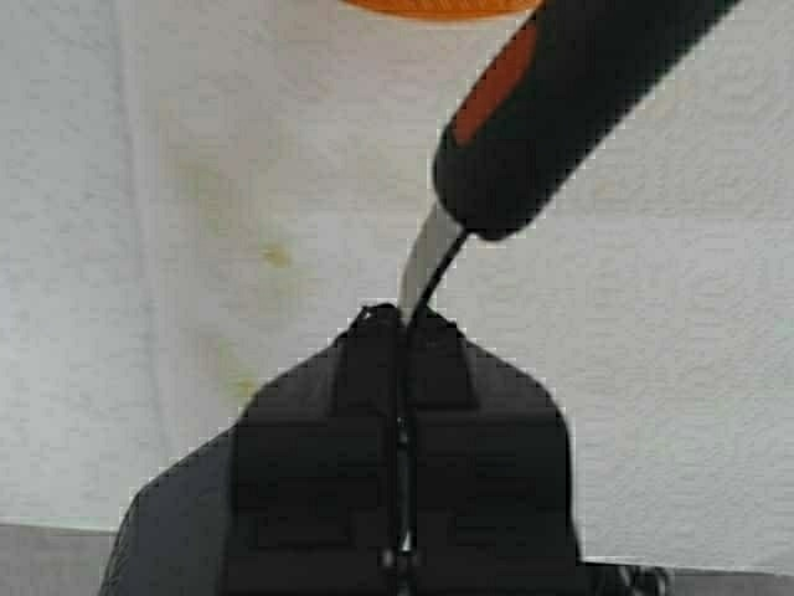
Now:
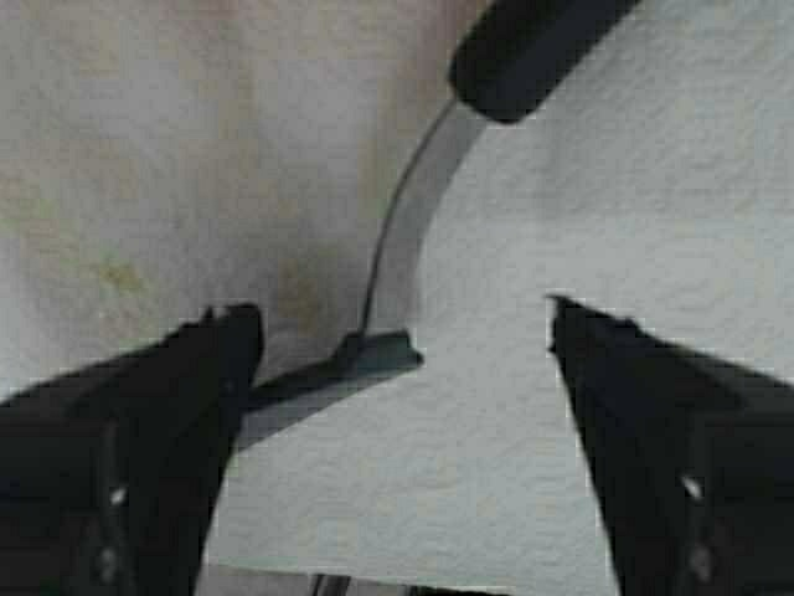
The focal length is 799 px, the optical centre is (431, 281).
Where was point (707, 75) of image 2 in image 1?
[733, 120]
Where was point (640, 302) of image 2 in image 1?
[678, 289]
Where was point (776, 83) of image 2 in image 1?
[776, 128]
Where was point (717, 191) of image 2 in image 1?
[736, 203]
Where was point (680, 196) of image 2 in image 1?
[711, 206]
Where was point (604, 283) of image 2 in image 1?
[653, 273]
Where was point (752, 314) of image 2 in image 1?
[758, 300]
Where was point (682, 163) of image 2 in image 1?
[714, 181]
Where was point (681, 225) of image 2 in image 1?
[711, 228]
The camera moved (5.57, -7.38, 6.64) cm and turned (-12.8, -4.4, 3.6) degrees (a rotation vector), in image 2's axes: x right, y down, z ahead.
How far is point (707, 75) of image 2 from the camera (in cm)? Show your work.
Same point in image 1: (733, 120)
Lens distortion: small
With the camera's turn undone = (733, 120) rotated by (12.8, 4.4, -3.6) degrees = (815, -111)
Parallax in y = -111 - 75 = -186 px
Pixels from centre = -111 - 281 = -392 px
Depth = (focal length * move down - pixels from centre * move ahead) / parallax = (799 * (-7.38) - (-392) * 6.64) / (-186) = (-5896.62 - (-2602.88)) / (-186) = -3293.74 / (-186) = 17.7 cm
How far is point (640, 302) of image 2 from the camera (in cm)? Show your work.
Same point in image 1: (678, 289)
Lens distortion: small
With the camera's turn undone = (678, 289) rotated by (12.8, 4.4, -3.6) degrees = (749, 87)
Parallax in y = 87 - 302 = -215 px
Pixels from centre = 87 - 281 = -194 px
Depth = (focal length * move down - pixels from centre * move ahead) / parallax = (799 * (-7.38) - (-194) * 6.64) / (-215) = (-5896.62 - (-1288.16)) / (-215) = -4608.46 / (-215) = 21.4 cm
